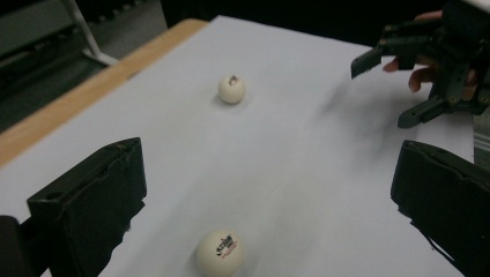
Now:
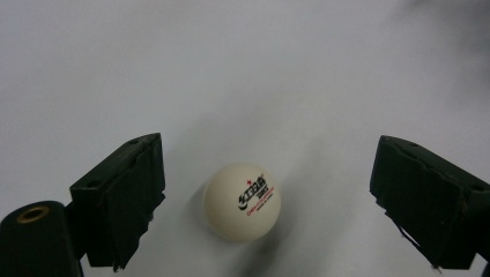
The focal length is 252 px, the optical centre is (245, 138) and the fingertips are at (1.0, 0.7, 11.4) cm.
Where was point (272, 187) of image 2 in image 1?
[236, 241]
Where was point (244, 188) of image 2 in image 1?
[219, 242]
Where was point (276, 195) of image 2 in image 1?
[239, 246]
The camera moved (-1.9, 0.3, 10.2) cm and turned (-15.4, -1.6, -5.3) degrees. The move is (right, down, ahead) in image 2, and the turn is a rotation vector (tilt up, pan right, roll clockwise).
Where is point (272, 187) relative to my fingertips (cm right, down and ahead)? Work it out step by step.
Match in image 1: (236, 241)
Lens distortion: small
With the camera's turn undone = (236, 241) rotated by (15.4, 1.6, 5.3) degrees = (238, 167)
Parallax in x = 238 - 272 = -34 px
Pixels from centre = 238 - 245 = -7 px
Depth = (focal length × move right - pixels from centre × move ahead) / parallax = (252 × (-1.9) - (-7) × 10.2) / (-34) = (-478.8 - (-71.4)) / (-34) = -407.4 / (-34) = 12.0 cm
Right of the camera = (x - centre x) × depth / focal length = (272 - 245) × 12.0 / 252 = 1.3 cm
Down from the camera = (y - centre y) × depth / focal length = (187 - 138) × 12.0 / 252 = 2.3 cm
From the fingertips = (right, down, depth) - fingertips = (1.3, 2.3, 12.0) - (1.0, 0.7, 11.4) = (0.3, 1.6, 0.6) cm
Between the fingers? maybe
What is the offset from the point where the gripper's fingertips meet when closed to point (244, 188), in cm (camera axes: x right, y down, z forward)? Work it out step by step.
Match in image 1: (219, 242)
Lens distortion: small
With the camera's turn undone = (219, 242) rotated by (15.4, 1.6, 5.3) degrees = (222, 167)
Parallax in x = 222 - 244 = -22 px
Pixels from centre = 222 - 245 = -23 px
Depth = (focal length × move right - pixels from centre × move ahead) / parallax = (252 × (-1.9) - (-23) × 10.2) / (-22) = (-478.8 - (-234.6)) / (-22) = -244.2 / (-22) = 11.1 cm
Right of the camera = (x - centre x) × depth / focal length = (244 - 245) × 11.1 / 252 = 0.0 cm
Down from the camera = (y - centre y) × depth / focal length = (188 - 138) × 11.1 / 252 = 2.2 cm
From the fingertips = (right, down, depth) - fingertips = (0.0, 2.2, 11.1) - (1.0, 0.7, 11.4) = (-1.0, 1.5, -0.3) cm
Between the fingers? maybe
